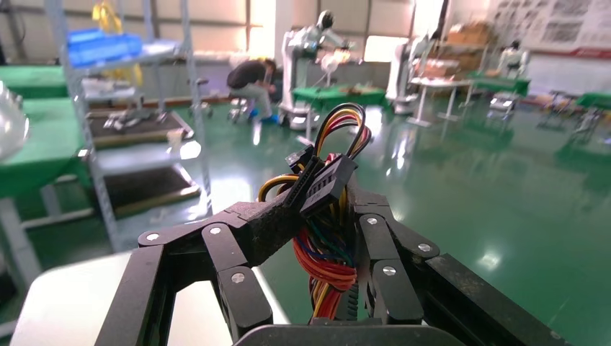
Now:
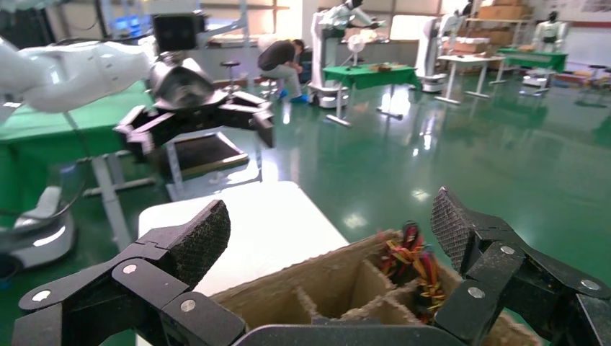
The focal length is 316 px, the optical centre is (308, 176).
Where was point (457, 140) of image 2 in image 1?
[428, 162]
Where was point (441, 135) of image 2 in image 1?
[413, 156]
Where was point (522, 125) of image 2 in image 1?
[490, 149]
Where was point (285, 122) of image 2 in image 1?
[255, 143]
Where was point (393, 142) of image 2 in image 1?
[365, 164]
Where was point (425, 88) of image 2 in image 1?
[397, 110]
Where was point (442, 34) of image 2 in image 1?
[413, 58]
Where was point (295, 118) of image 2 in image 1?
[266, 139]
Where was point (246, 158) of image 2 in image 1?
[198, 191]
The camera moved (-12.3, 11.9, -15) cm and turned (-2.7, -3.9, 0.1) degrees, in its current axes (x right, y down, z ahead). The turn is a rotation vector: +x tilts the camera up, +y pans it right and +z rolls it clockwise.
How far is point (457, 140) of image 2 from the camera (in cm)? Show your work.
Same point in image 1: (428, 162)
Lens distortion: small
Corrected for the turn = (428, 162) rotated by (2.7, 3.9, -0.1) degrees = (454, 146)
Shift in y = 146 - 140 = 6 px, too small to triangulate
Depth by eye: about 352.1 cm
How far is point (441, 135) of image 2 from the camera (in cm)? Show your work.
Same point in image 1: (413, 156)
Lens distortion: small
Corrected for the turn = (413, 156) rotated by (2.7, 3.9, -0.1) degrees = (438, 140)
Shift in y = 140 - 135 = 5 px, too small to triangulate
Depth by eye: about 363.1 cm
